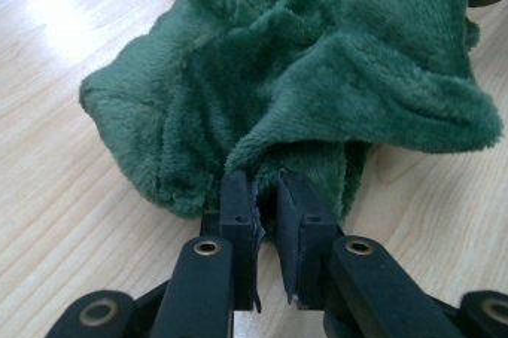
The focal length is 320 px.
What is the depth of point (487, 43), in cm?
17.2
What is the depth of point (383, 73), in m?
0.086
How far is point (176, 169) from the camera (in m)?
0.108
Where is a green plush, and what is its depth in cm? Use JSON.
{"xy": [261, 87], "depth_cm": 11.1}
